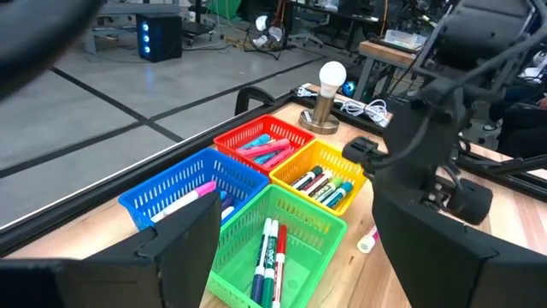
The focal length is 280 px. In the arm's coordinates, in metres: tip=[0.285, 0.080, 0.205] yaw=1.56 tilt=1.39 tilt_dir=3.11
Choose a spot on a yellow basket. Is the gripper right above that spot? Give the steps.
Yellow basket: at (318, 153)
Going straight down, the gripper lands: below the image
Gap right in the image ~ 0.090 m
Gap up in the image ~ 0.351 m
Image right, in the arm's axes = (cos(yaw), sin(yaw)) = (cos(1.56), sin(1.56)) = (0.011, 1.000)
Image up, in the arm's axes = (-sin(yaw), cos(yaw)) = (-1.000, 0.011)
Move = gap right * image right + gap up * image up = 0.090 * (0.011, 1.000) + 0.351 * (-1.000, 0.011) = (-0.350, 0.094) m
Goal = tip + move = (0.285, 0.080) + (-0.350, 0.094) = (-0.065, 0.174) m
Distance to move = sqrt((-0.350)**2 + 0.094**2) = 0.362 m
Lined up (within 0.02 m)? 0.362 >= 0.02, so no
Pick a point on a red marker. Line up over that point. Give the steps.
Red marker: at (282, 239)
Going straight down, the gripper lands: below the image
Gap right in the image ~ 0.026 m
Gap up in the image ~ 0.168 m
Image right, in the arm's axes = (cos(yaw), sin(yaw)) = (cos(1.56), sin(1.56)) = (0.011, 1.000)
Image up, in the arm's axes = (-sin(yaw), cos(yaw)) = (-1.000, 0.011)
Move = gap right * image right + gap up * image up = 0.026 * (0.011, 1.000) + 0.168 * (-1.000, 0.011) = (-0.168, 0.028) m
Goal = tip + move = (0.285, 0.080) + (-0.168, 0.028) = (0.117, 0.108) m
Distance to move = sqrt((-0.168)**2 + 0.028**2) = 0.170 m
Lined up already (within 0.02 m)? 0.170 >= 0.02, so no
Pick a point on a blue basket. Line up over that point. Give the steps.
Blue basket: at (208, 166)
Going straight down, the gripper lands: below the image
Gap right in the image ~ -0.091 m
Gap up in the image ~ 0.269 m
Image right, in the arm's axes = (cos(yaw), sin(yaw)) = (cos(1.56), sin(1.56)) = (0.011, 1.000)
Image up, in the arm's axes = (-sin(yaw), cos(yaw)) = (-1.000, 0.011)
Move = gap right * image right + gap up * image up = -0.091 * (0.011, 1.000) + 0.269 * (-1.000, 0.011) = (-0.270, -0.088) m
Goal = tip + move = (0.285, 0.080) + (-0.270, -0.088) = (0.015, -0.008) m
Distance to move = sqrt((-0.270)**2 + (-0.088)**2) = 0.284 m
Lined up already (within 0.02 m)? 0.284 >= 0.02, so no
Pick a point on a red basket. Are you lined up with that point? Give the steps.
Red basket: at (268, 125)
Going straight down, the gripper lands: below the image
Gap right in the image ~ -0.004 m
Gap up in the image ~ 0.421 m
Image right, in the arm's axes = (cos(yaw), sin(yaw)) = (cos(1.56), sin(1.56)) = (0.011, 1.000)
Image up, in the arm's axes = (-sin(yaw), cos(yaw)) = (-1.000, 0.011)
Move = gap right * image right + gap up * image up = -0.004 * (0.011, 1.000) + 0.421 * (-1.000, 0.011) = (-0.421, 0.001) m
Goal = tip + move = (0.285, 0.080) + (-0.421, 0.001) = (-0.136, 0.081) m
Distance to move = sqrt((-0.421)**2 + 0.001**2) = 0.421 m
Lined up (within 0.02 m)? 0.421 >= 0.02, so no
